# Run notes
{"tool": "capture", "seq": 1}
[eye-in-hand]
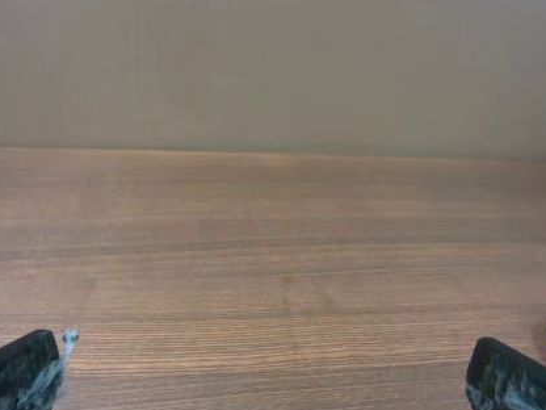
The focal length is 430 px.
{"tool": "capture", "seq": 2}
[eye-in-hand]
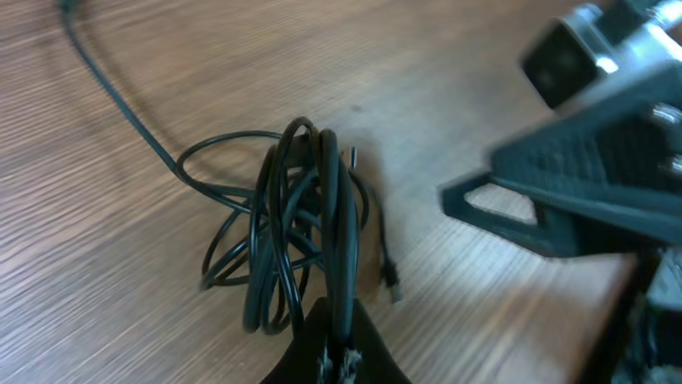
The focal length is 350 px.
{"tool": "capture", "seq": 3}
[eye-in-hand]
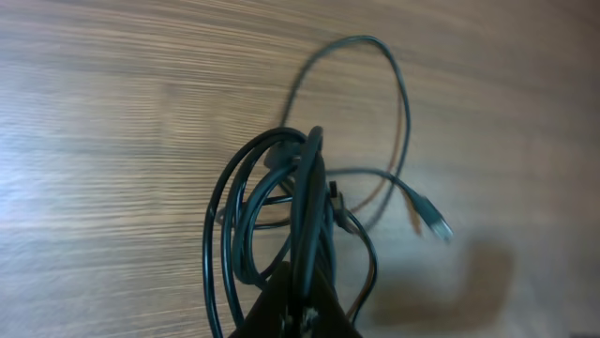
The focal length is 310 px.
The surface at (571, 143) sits 37.2 cm from the camera.
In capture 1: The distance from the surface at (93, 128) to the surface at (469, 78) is 54.0 cm.
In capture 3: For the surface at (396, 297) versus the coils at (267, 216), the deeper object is the surface at (396, 297).
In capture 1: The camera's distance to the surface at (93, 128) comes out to 58.7 cm.
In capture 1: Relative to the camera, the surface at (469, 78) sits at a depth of 61.7 cm.
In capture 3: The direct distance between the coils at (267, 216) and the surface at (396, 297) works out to 13.3 cm.
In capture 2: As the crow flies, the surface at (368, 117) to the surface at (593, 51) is 14.6 cm.
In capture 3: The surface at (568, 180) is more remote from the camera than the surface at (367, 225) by 10.9 cm.
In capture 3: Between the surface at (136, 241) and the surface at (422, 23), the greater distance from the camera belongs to the surface at (422, 23).
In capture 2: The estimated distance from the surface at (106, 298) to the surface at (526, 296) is 33.6 cm.
